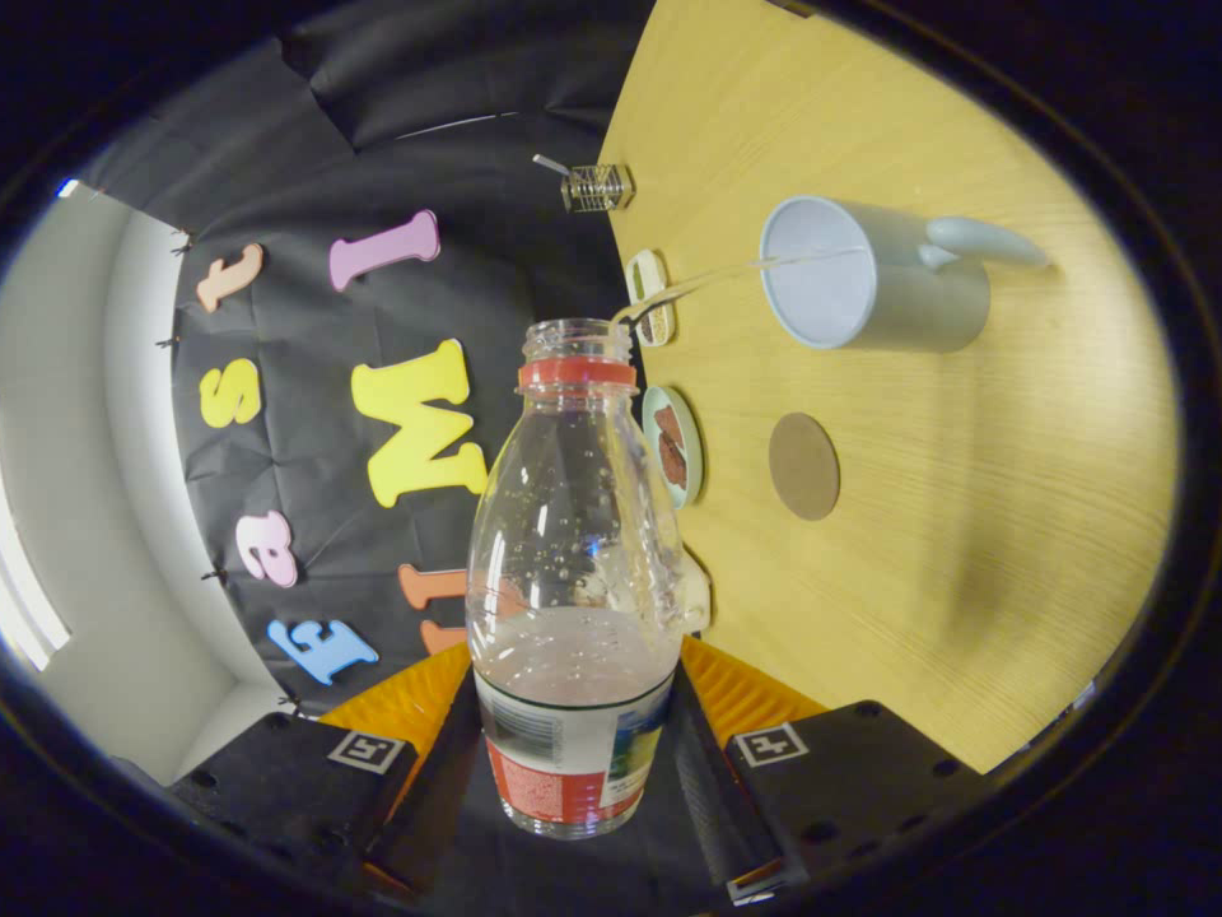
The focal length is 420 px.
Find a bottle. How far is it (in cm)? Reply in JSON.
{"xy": [575, 615], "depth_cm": 9.2}
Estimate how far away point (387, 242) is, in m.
0.77
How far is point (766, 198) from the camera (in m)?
0.23
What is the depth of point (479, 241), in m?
0.76
